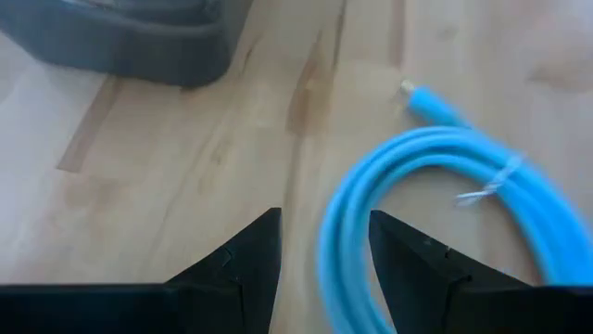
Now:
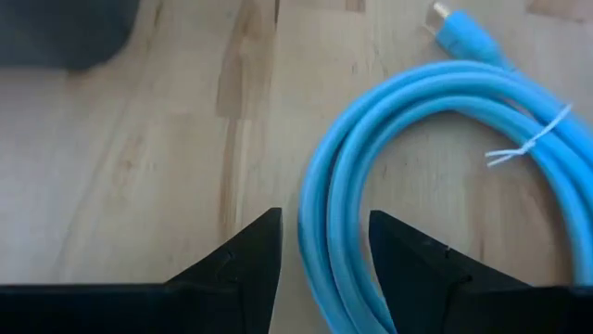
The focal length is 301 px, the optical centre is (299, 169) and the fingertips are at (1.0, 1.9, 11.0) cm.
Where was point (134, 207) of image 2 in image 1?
[218, 195]
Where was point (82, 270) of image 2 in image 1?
[169, 251]
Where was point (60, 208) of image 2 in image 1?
[162, 191]
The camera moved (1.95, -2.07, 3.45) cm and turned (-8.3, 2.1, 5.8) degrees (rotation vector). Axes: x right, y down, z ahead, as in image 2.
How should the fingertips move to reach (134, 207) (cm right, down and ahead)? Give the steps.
Match in image 1: (218, 195)
Lens distortion: small
Corrected for the turn = (218, 195) rotated by (8.3, -2.1, -5.8) degrees = (207, 160)
Disparity in x = 207 − 134 = 73 px
Pixels from centre = 207 − 299 = -92 px
Depth = (focal length × move right − pixels from centre × move ahead) ÷ disparity = (301 × 1.95 − (-92) × 3.45) ÷ 73 = (586.95 − (-317.4)) ÷ 73 = 904.35 ÷ 73 = 12.4 cm
Right of the camera = (x − centre x) × depth ÷ focal length = (134 − 299) × 12.4 ÷ 301 = -6.8 cm
Down from the camera = (y − centre y) × depth ÷ focal length = (207 − 169) × 12.4 ÷ 301 = 1.6 cm
Offset = (right, down, depth) − fingertips = (-6.8, 1.6, 12.4) − (1.0, 1.9, 11.0) = (-7.8, -0.3, 1.4) cm
Between the fingers? no
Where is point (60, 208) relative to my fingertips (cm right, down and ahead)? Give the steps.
Match in image 1: (162, 191)
Lens distortion: small
Corrected for the turn = (162, 191) rotated by (8.3, -2.1, -5.8) degrees = (150, 162)
Disparity in x = 150 − 60 = 90 px
Pixels from centre = 150 − 299 = -149 px
Depth = (focal length × move right − pixels from centre × move ahead) ÷ disparity = (301 × 1.95 − (-149) × 3.45) ÷ 90 = (586.95 − (-514.05)) ÷ 90 = 1101 ÷ 90 = 12.2 cm
Right of the camera = (x − centre x) × depth ÷ focal length = (60 − 299) × 12.2 ÷ 301 = -9.7 cm
Down from the camera = (y − centre y) × depth ÷ focal length = (208 − 169) × 12.2 ÷ 301 = 1.6 cm
Offset = (right, down, depth) − fingertips = (-9.7, 1.6, 12.2) − (1.0, 1.9, 11.0) = (-10.7, -0.3, 1.2) cm
Between the fingers? no
